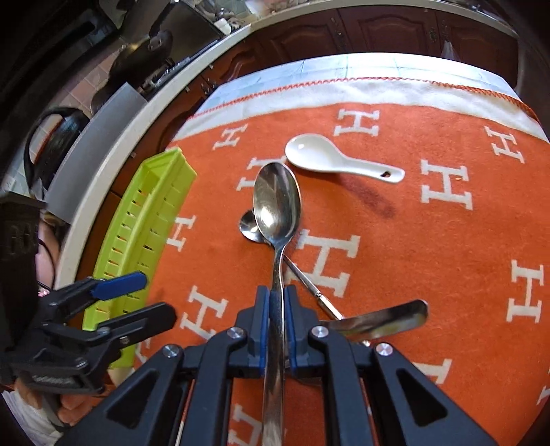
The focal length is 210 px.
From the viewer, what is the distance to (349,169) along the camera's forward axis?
14.3 cm

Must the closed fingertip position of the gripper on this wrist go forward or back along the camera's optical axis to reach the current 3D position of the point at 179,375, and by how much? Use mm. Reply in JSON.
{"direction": "back", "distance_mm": 73}

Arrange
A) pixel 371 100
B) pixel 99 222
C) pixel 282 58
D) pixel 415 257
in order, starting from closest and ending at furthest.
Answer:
pixel 415 257, pixel 371 100, pixel 99 222, pixel 282 58

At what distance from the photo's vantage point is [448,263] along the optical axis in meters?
0.104

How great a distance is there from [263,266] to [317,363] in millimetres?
107

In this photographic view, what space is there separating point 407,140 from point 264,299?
0.593ft

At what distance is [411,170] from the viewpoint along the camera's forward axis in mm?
139

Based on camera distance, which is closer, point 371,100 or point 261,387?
point 261,387

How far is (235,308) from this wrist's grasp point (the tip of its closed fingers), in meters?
0.050

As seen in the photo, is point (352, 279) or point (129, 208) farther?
point (129, 208)

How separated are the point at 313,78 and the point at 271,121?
12.7cm

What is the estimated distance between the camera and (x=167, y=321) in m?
0.111

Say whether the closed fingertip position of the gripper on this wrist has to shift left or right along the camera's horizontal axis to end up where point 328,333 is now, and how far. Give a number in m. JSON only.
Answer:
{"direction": "right", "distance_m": 0.019}

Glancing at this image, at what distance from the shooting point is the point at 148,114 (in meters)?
0.350

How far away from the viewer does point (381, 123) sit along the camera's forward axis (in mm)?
170

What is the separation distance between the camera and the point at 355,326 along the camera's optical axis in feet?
0.299

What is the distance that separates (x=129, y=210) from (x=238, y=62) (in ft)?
2.133

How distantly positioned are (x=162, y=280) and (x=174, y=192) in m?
0.108

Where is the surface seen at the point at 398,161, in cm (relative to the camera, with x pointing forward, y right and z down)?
(14.7, 10.3, -6.3)

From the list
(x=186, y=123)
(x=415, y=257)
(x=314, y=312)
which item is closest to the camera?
(x=314, y=312)

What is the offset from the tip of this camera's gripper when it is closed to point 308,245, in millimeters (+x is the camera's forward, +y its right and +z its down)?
(26, 23, -30)

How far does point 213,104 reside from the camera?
14.87 inches

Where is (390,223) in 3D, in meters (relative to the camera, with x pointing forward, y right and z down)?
(0.134, 0.081, -0.009)

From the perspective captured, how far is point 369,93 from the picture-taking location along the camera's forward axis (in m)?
0.194

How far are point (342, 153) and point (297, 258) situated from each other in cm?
9.8

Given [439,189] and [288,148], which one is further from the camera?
[288,148]

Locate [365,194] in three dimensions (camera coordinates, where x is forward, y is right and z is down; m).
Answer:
(0.150, 0.070, -0.033)
